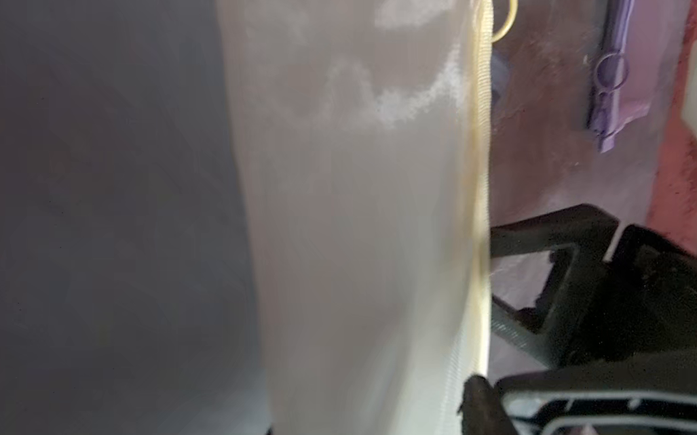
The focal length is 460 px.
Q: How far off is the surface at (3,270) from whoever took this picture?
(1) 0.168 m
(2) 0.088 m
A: 2
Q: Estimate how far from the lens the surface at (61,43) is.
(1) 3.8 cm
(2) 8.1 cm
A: 2
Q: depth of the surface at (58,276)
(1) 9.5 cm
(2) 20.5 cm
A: 1
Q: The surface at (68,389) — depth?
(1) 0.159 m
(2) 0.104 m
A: 2
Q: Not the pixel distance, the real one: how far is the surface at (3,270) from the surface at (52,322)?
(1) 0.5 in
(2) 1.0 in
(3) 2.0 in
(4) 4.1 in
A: 1
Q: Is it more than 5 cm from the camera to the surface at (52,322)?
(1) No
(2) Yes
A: 2
